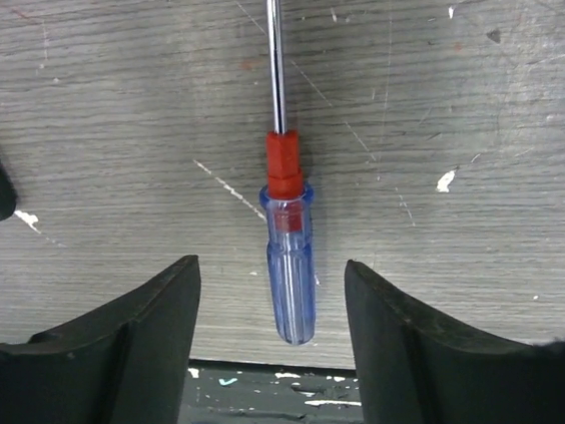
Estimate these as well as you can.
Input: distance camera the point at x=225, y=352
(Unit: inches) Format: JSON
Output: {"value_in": 8.7}
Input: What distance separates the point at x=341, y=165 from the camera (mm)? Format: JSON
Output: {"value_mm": 150}
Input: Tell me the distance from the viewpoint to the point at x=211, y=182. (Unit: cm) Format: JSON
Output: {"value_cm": 16.2}
